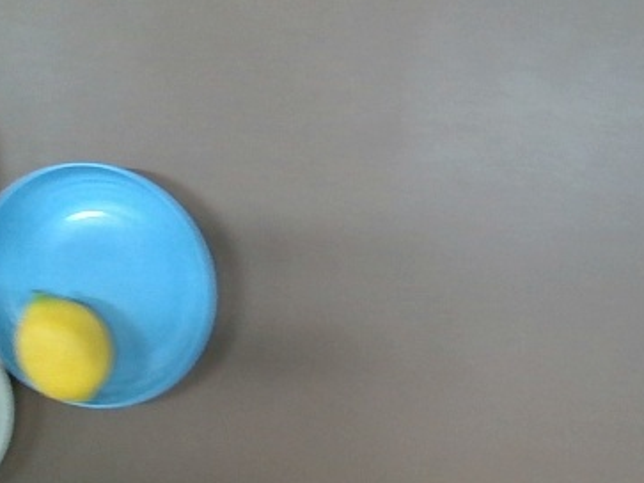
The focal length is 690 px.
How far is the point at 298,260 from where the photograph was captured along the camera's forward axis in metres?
0.555

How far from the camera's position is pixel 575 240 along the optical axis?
52.2 cm

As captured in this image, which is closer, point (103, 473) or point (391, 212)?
point (391, 212)

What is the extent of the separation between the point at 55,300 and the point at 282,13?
0.281 metres

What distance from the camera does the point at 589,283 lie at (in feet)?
1.718

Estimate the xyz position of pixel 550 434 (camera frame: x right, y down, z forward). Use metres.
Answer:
(0.187, 0.157, 0.540)

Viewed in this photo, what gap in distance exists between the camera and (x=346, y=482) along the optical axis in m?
0.570

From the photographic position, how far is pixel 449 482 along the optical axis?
557mm

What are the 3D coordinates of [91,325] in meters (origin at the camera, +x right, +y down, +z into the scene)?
(-0.179, 0.066, 0.546)

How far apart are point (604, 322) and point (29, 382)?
0.465 metres

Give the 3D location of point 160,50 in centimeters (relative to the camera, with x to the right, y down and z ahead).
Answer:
(-12.4, -14.7, 55.2)

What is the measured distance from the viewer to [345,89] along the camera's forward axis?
536mm

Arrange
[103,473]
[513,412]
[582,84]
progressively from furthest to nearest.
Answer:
[103,473] → [513,412] → [582,84]

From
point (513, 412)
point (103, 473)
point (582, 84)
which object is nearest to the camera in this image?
point (582, 84)

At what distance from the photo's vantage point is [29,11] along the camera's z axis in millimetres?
564

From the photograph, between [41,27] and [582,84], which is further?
[41,27]

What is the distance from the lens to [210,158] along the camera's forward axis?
556mm

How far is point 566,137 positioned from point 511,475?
276 mm

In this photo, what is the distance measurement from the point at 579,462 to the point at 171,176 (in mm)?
405

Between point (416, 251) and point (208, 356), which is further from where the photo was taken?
point (208, 356)

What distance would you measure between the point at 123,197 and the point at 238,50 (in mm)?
147

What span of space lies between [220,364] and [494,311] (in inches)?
9.01

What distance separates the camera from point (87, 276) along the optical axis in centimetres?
57.7
